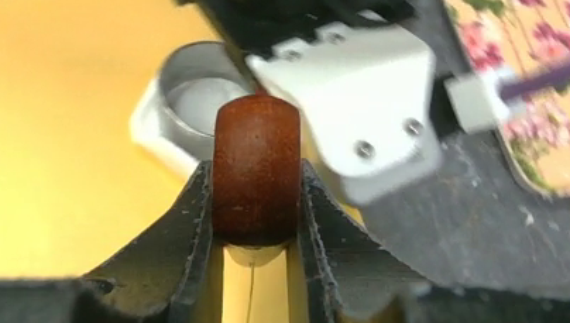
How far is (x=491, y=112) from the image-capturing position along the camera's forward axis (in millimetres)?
203

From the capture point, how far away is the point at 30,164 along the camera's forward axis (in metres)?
0.343

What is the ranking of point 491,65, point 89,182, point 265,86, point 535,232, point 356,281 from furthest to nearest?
point 491,65
point 535,232
point 89,182
point 265,86
point 356,281

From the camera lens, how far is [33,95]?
14.18 inches

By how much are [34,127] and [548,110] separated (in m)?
0.354

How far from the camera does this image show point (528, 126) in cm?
44.0

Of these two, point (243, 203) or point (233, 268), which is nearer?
point (243, 203)

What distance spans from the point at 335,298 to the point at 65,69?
0.341 m

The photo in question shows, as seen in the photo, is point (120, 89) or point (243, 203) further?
point (120, 89)

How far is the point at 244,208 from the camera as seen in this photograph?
106 mm

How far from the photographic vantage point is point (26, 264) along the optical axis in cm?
32.2

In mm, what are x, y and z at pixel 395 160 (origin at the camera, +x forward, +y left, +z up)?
(212, -38, 1)

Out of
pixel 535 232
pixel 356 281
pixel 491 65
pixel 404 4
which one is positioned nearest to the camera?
pixel 356 281

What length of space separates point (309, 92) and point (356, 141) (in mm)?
24

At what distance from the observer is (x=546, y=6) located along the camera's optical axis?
1.629 feet

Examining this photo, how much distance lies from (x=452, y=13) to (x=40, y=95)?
0.308 metres

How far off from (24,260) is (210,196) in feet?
0.814

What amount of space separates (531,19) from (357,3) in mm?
288

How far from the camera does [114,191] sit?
350mm

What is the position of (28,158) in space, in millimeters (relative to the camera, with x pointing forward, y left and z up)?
(345, 147, 2)

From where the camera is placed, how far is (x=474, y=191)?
411 millimetres

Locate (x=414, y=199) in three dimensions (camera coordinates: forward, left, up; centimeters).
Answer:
(39.8, -8.2, -2.3)

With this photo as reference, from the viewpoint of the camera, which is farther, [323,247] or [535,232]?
[535,232]
